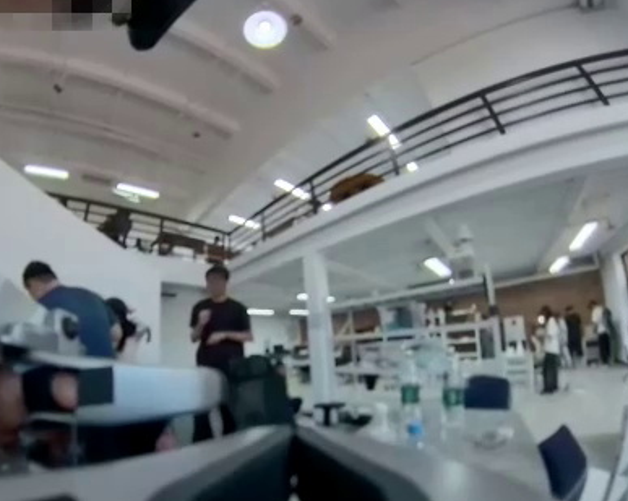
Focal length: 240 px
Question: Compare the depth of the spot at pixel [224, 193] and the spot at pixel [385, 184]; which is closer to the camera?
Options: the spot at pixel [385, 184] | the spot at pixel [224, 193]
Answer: the spot at pixel [385, 184]

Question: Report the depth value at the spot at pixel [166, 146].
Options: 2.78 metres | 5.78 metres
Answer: 5.78 metres

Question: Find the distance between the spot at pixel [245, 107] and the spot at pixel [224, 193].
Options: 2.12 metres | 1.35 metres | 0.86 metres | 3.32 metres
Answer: 2.12 metres

